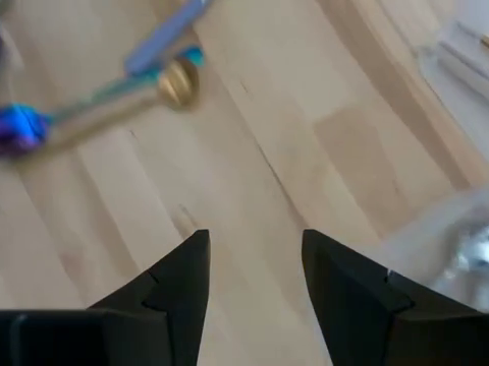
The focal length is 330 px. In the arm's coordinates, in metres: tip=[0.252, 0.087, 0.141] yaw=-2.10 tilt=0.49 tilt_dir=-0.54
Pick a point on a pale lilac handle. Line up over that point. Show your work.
Pale lilac handle: at (145, 56)
Where the gripper would land: (241, 233)
Offset right in the image ≈ -0.081 m
Offset up in the image ≈ 0.146 m
Image right, in the arm's axes = (cos(yaw), sin(yaw)) = (cos(-2.10), sin(-2.10)) = (-0.505, -0.863)
Image up, in the arm's axes = (-sin(yaw), cos(yaw)) = (0.863, -0.505)
Move = offset right * image right + offset up * image up = -0.081 * (-0.505, -0.863) + 0.146 * (0.863, -0.505) = (0.167, -0.004) m
Goal = tip + move = (0.252, 0.087) + (0.167, -0.004) = (0.419, 0.083) m
Distance to move = sqrt(0.167^2 + (-0.004)^2) = 0.167 m
Lined up before the move (within 0.02 m)? 0.167 >= 0.02, so no
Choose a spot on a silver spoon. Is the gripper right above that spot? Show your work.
Silver spoon: at (484, 247)
Where the gripper would land: (241, 233)
Offset right in the image ≈ 0.178 m
Offset up in the image ≈ -0.011 m
Image right, in the arm's axes = (cos(yaw), sin(yaw)) = (cos(-2.10), sin(-2.10)) = (-0.505, -0.863)
Image up, in the arm's axes = (-sin(yaw), cos(yaw)) = (0.863, -0.505)
Move = offset right * image right + offset up * image up = 0.178 * (-0.505, -0.863) + (-0.011) * (0.863, -0.505) = (-0.099, -0.148) m
Goal = tip + move = (0.252, 0.087) + (-0.099, -0.148) = (0.153, -0.061) m
Distance to move = sqrt((-0.099)^2 + (-0.148)^2) = 0.178 m
Lined up (within 0.02 m)? 0.178 >= 0.02, so no
